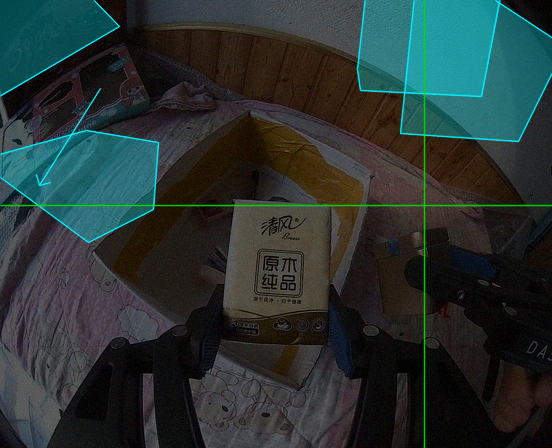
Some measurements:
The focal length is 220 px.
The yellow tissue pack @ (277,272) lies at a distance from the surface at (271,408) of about 23.8 cm.
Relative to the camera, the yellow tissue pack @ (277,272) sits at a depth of 10.1 cm.
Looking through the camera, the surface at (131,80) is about 35.2 cm away.
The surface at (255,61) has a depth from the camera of 45.4 cm.
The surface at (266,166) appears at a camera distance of 39.5 cm.
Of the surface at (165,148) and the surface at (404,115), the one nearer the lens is the surface at (165,148).
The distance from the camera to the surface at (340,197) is 36.8 cm.
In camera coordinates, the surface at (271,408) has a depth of 20.5 cm.
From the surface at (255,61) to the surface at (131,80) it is 32.2 cm.
